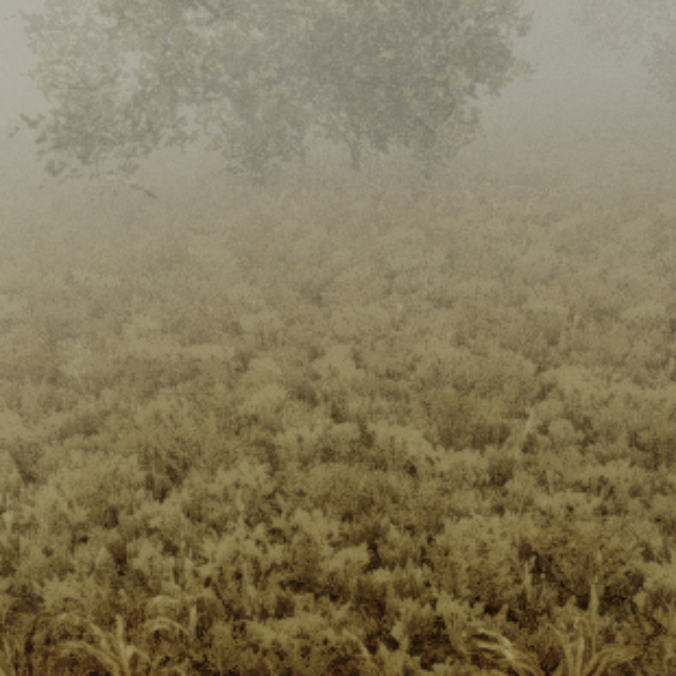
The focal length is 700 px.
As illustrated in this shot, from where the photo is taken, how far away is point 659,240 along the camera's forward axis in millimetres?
14688

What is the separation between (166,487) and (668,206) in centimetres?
1355

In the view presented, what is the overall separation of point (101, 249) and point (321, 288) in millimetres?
5582

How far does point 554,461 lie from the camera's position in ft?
20.9

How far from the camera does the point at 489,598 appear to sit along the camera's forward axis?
5319 mm

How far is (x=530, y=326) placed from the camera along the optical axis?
374 inches

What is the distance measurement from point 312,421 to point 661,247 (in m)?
9.13

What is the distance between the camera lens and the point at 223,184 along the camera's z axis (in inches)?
816

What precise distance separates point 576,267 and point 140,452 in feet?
29.1

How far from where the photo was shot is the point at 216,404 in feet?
25.1

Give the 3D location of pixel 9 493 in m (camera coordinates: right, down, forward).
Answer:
(-3.14, 1.50, 6.38)

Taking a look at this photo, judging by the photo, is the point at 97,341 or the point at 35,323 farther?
the point at 35,323

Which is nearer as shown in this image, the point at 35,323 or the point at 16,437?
the point at 16,437

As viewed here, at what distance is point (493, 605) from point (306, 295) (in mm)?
7461

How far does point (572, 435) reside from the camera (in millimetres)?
7402

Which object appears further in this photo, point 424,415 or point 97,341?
point 97,341

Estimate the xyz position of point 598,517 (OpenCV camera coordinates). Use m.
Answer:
(2.20, 1.55, 5.95)

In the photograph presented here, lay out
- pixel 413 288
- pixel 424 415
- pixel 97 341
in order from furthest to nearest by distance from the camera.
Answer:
pixel 413 288
pixel 97 341
pixel 424 415

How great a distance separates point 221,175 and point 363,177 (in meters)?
4.54

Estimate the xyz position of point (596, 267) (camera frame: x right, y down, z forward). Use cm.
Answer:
(433, -113, 1222)

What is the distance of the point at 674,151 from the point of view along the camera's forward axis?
80.6ft

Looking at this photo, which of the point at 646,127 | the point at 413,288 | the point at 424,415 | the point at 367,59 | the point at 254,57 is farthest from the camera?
the point at 646,127

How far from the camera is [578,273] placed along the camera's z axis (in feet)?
40.2
